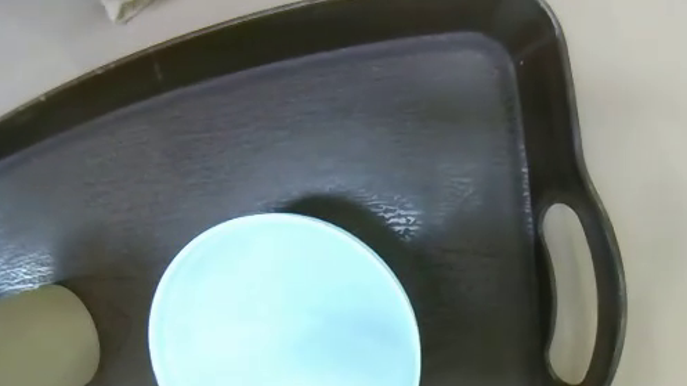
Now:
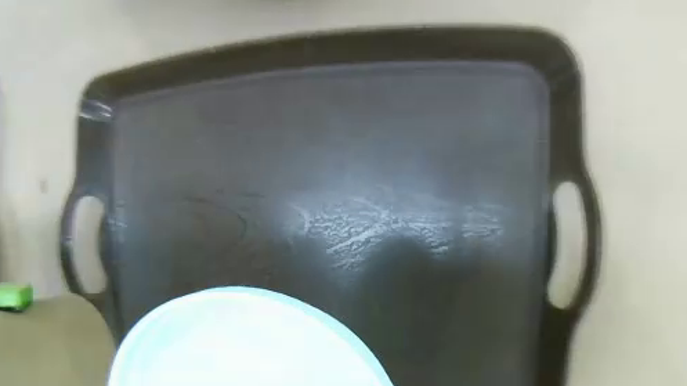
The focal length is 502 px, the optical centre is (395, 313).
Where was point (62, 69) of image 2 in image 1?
out of view
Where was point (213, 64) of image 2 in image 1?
[48, 116]
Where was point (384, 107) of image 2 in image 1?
[275, 130]
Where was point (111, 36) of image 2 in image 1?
out of view
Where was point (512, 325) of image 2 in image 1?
out of view
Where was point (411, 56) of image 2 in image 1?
[300, 48]
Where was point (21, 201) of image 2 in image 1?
out of view
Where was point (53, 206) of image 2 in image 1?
out of view
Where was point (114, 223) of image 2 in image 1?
out of view
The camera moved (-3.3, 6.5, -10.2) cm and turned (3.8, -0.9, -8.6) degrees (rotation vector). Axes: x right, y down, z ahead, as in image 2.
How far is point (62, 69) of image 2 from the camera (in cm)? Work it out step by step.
Match in image 1: out of view, so can't triangulate
Depth by eye ≈ 36.1 cm
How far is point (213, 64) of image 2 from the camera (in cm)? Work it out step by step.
Match in image 1: (48, 116)
Lens distortion: too large to triangulate
Depth by eye ≈ 32.3 cm
